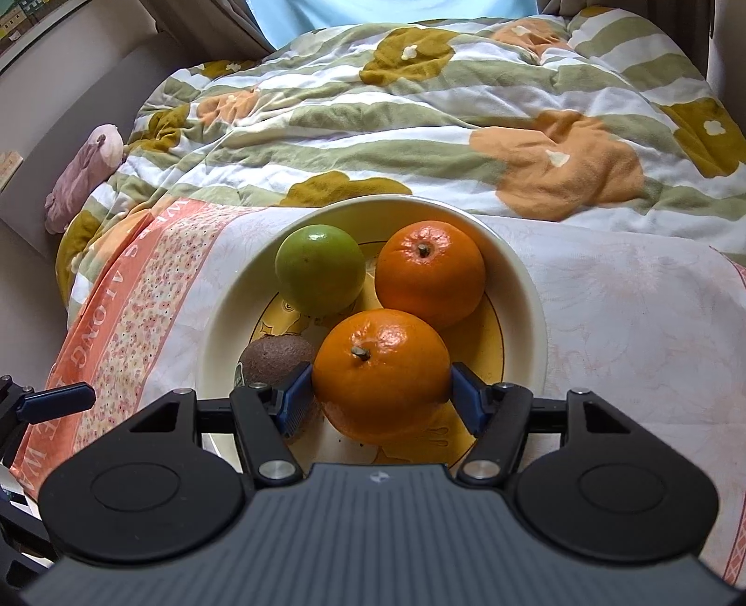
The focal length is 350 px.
Does a band rising from the image's bottom edge touch the big orange @ <382, 367> before it touches the pink soft toy?
Answer:
Yes
From the camera's angle, does the pink soft toy head right if it's pushed away from the green apple?
Answer:
No
With equal real widths, which would appear narrower in the image: the big orange @ <382, 367> or the pink soft toy?
Answer:
The pink soft toy
If the photo were rotated 360 degrees, which side would the pink soft toy end up on, right or left?
Answer:
Left
If the camera's near clipping plane were pushed steadily outward, which of the green apple or the pink soft toy would get clipped first?
Answer:
The green apple
To set a sponge in the same half of the image as the part of the bowl @ <501, 341>, should the robot put it in the right or left half?
Answer:
Right
